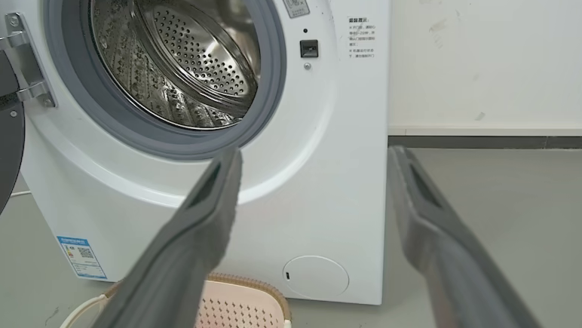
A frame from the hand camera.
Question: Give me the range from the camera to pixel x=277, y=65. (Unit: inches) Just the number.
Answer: 18.6

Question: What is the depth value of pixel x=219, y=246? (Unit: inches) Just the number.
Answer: 3.6

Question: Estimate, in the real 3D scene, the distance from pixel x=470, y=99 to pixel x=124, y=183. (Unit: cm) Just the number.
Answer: 89.6

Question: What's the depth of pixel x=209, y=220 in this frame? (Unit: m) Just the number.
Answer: 0.089

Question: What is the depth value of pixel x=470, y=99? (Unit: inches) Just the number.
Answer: 39.9

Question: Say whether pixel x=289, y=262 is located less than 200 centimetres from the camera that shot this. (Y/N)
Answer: Y

